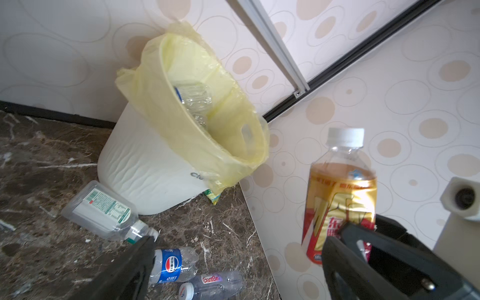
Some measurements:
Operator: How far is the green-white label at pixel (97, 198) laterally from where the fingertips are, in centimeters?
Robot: Left 24.6cm
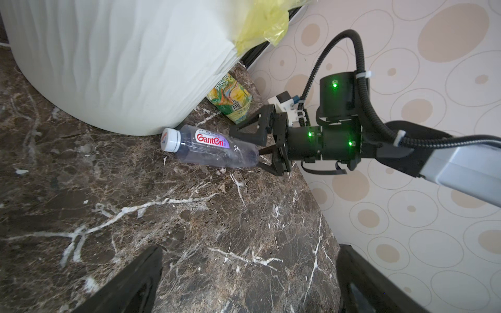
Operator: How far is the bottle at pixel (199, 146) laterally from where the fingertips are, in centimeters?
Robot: Left 7.0cm
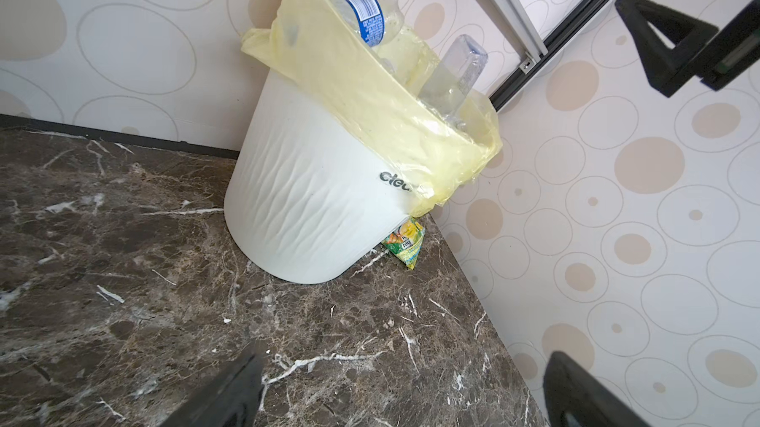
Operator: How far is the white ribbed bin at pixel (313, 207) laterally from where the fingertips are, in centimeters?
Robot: Left 9.0cm
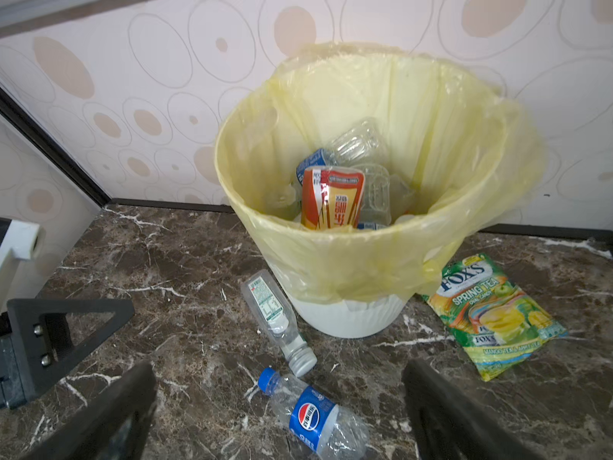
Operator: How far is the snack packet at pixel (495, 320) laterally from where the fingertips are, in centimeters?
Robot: Right 30.5cm
